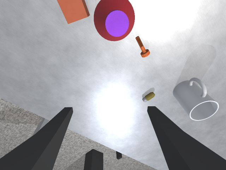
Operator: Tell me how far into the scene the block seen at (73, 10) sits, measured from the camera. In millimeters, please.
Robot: 239 mm
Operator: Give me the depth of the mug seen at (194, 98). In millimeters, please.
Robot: 341 mm
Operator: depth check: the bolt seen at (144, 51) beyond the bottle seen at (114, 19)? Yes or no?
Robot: yes
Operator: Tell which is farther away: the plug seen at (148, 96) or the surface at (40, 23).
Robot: the plug seen at (148, 96)
